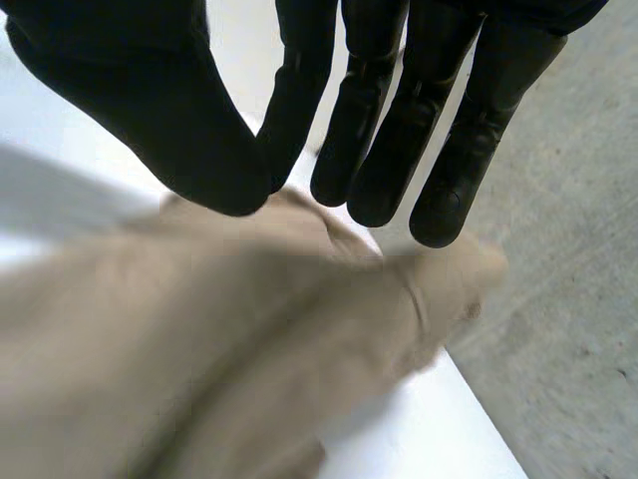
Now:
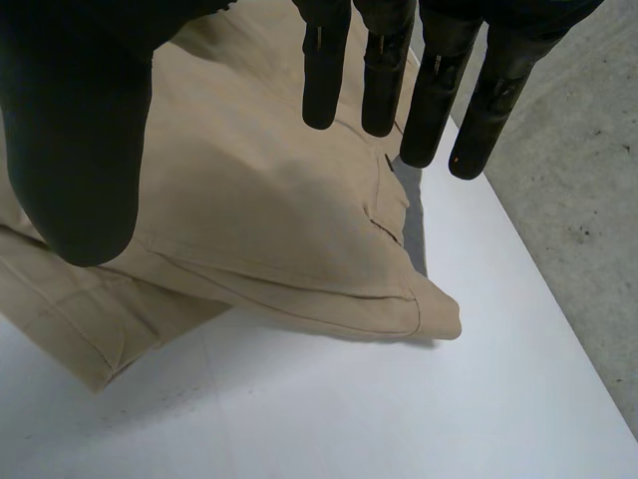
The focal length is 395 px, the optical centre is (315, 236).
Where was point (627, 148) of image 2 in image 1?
[623, 373]
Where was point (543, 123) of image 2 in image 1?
[526, 338]
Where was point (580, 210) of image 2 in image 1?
[591, 445]
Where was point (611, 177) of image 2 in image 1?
[615, 406]
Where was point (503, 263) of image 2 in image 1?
out of view
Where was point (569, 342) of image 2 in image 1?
out of view
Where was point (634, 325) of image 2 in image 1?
out of view
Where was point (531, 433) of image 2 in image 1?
out of view
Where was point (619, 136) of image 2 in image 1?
[610, 358]
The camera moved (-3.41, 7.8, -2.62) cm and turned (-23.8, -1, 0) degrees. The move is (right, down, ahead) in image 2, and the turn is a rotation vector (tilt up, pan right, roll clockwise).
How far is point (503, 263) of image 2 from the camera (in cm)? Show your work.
Same point in image 1: out of view, so can't triangulate
Estimated depth ≈ 51.1 cm
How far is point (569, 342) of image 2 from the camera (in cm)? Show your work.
Same point in image 1: out of view, so can't triangulate
Estimated depth ≈ 51.2 cm
